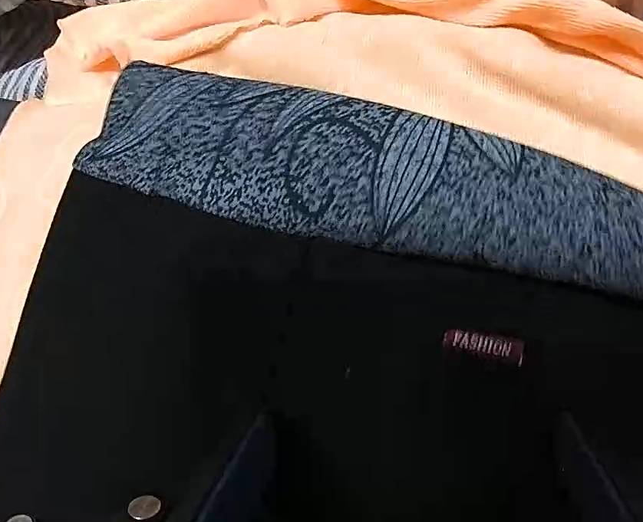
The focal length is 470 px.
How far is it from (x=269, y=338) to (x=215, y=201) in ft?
0.15

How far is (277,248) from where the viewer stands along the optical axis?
12.7 centimetres

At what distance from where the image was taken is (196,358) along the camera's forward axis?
122 millimetres

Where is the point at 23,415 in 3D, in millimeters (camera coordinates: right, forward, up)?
(-102, 128, -48)

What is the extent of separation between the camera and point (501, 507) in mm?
92

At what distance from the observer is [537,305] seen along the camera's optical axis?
0.349 feet

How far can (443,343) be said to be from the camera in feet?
0.36

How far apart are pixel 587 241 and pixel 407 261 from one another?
0.154ft

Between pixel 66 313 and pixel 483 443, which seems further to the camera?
pixel 66 313

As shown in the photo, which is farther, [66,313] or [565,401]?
[66,313]

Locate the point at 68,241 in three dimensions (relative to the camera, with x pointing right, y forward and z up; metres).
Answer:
(-0.089, 0.148, 0.008)

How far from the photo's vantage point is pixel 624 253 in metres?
0.10

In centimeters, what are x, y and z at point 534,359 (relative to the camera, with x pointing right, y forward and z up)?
(5.0, 10.2, -2.3)

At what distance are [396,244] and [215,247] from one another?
0.05 m

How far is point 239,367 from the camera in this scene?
11.8 cm

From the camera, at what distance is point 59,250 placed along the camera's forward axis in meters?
0.15

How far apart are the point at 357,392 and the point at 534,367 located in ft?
0.14

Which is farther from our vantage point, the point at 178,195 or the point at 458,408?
the point at 178,195

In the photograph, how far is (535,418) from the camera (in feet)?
0.32

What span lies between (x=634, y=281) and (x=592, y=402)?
0.109ft

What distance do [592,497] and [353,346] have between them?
65mm
